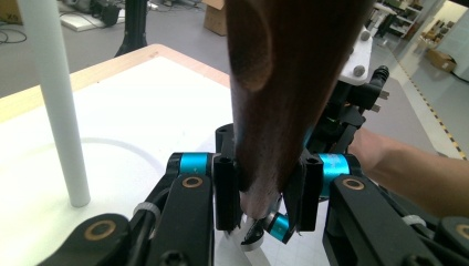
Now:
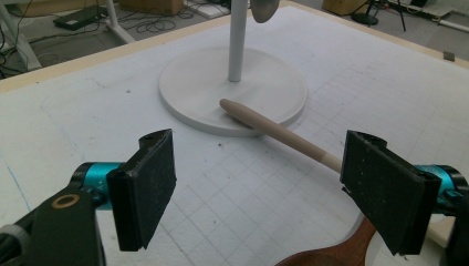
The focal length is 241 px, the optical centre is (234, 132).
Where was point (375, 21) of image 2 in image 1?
hidden
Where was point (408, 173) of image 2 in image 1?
on the gripper
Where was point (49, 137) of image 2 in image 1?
out of view
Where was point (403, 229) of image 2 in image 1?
on the gripper
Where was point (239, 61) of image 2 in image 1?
[81, 186]
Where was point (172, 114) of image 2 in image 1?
out of view
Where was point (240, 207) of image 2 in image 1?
out of view
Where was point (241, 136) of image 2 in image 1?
out of view
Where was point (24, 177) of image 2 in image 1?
out of view
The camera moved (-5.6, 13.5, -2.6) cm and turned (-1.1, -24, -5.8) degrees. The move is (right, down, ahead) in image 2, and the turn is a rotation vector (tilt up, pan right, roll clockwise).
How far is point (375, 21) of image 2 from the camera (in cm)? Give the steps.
Match in image 1: hidden, so can't triangulate
Estimated depth ≈ 248.0 cm
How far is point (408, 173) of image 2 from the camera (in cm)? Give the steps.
Match in image 1: it moves with the camera, so can't triangulate
Estimated depth ≈ 6.5 cm
